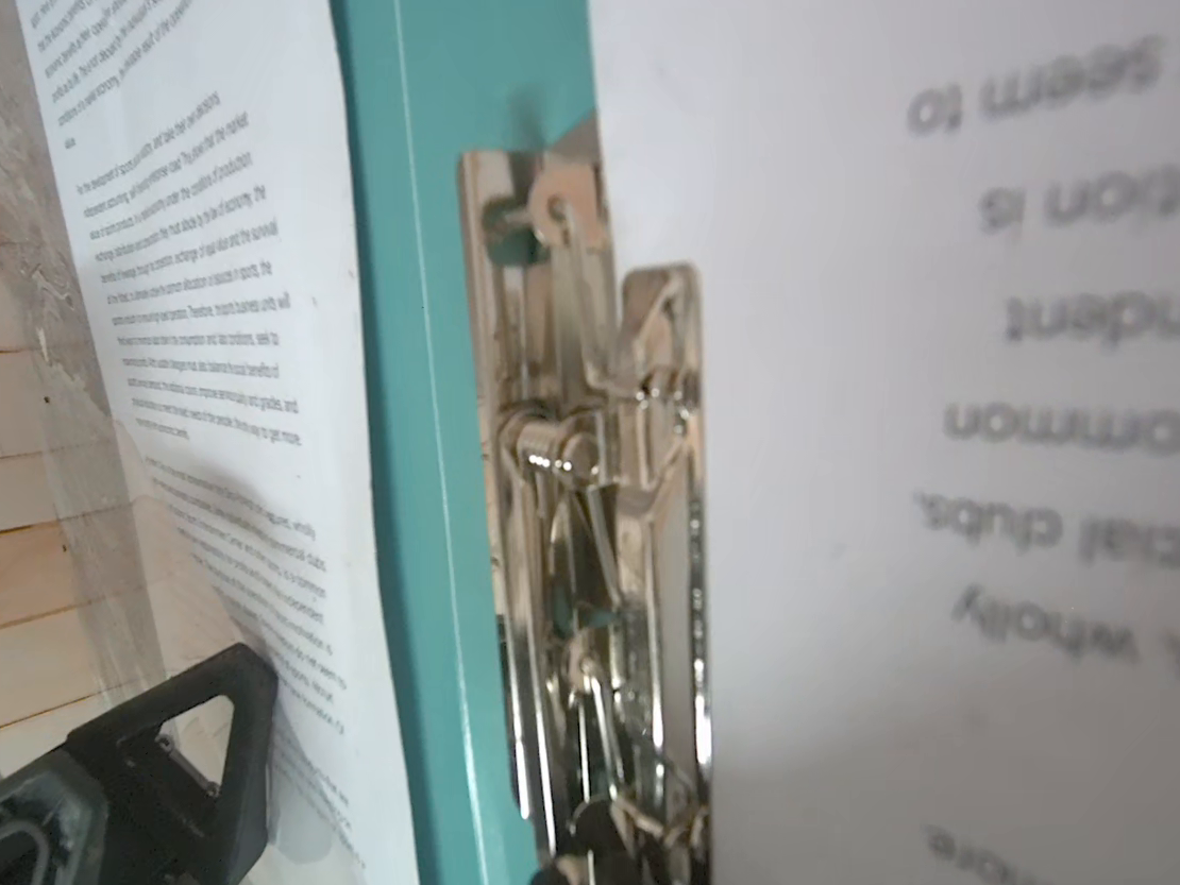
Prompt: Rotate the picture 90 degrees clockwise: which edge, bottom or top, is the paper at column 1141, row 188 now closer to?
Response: bottom

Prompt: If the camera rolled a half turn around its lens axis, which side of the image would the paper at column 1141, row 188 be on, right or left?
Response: left

